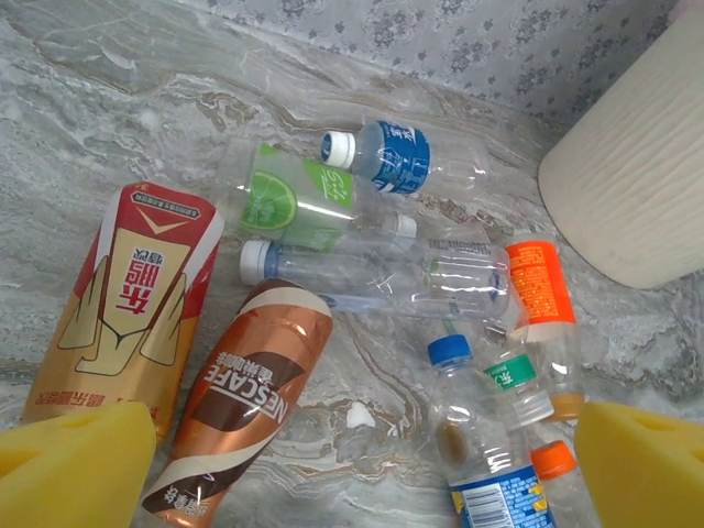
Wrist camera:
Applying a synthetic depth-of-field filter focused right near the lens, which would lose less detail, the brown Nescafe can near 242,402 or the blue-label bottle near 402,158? the brown Nescafe can
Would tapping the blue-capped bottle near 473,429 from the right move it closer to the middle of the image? yes
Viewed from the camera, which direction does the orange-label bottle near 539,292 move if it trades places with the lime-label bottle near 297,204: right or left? left
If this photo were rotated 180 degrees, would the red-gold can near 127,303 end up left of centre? no
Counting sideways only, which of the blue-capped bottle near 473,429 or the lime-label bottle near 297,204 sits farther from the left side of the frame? the blue-capped bottle
